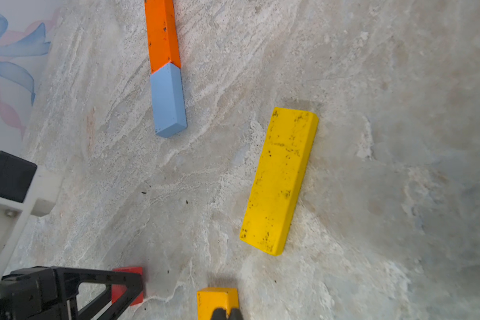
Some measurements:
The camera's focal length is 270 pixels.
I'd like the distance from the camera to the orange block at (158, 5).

27.4 centimetres

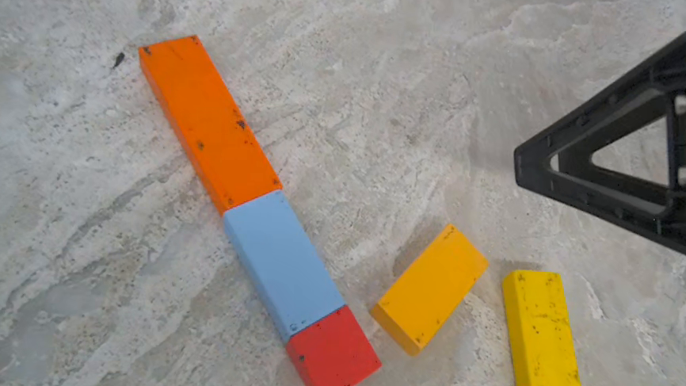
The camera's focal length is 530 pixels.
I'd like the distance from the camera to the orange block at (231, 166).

24.4 centimetres

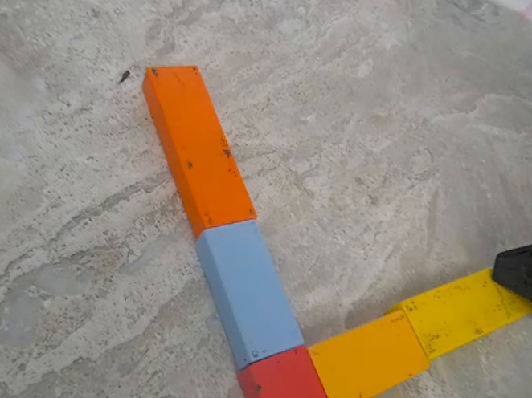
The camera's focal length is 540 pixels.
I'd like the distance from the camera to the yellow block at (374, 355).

24.9 centimetres

